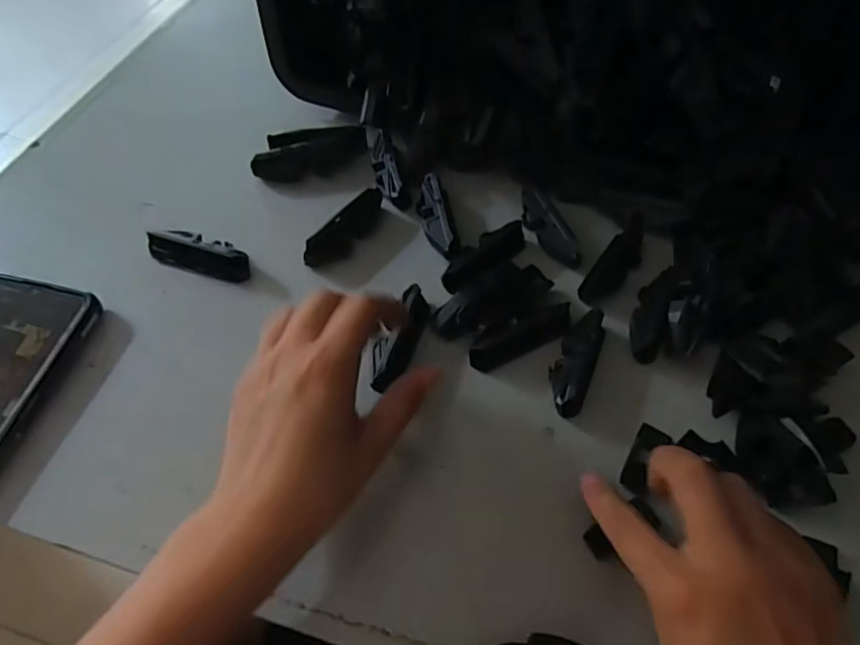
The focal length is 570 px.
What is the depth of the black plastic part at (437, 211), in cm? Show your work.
Edges: (427, 174), (449, 260)
Actual size ≈ 6.2 cm
Size in the image = √((449 - 427)² + (260 - 174)²) = 89 px
Depth = focal length × actual size / size in the image = 570 × 6.2 / 89 = 39.7 cm
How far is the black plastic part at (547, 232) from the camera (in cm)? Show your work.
Edges: (523, 187), (576, 268)
Actual size ≈ 6.8 cm
Size in the image = √((576 - 523)² + (268 - 187)²) = 97 px
Depth = focal length × actual size / size in the image = 570 × 6.8 / 97 = 40.0 cm
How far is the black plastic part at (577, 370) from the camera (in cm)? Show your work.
Edges: (597, 308), (561, 417)
Actual size ≈ 6.9 cm
Size in the image = √((597 - 561)² + (417 - 308)²) = 115 px
Depth = focal length × actual size / size in the image = 570 × 6.9 / 115 = 34.2 cm
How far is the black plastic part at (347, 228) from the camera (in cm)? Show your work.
Edges: (304, 263), (382, 194)
Actual size ≈ 7.2 cm
Size in the image = √((382 - 304)² + (263 - 194)²) = 104 px
Depth = focal length × actual size / size in the image = 570 × 7.2 / 104 = 39.5 cm
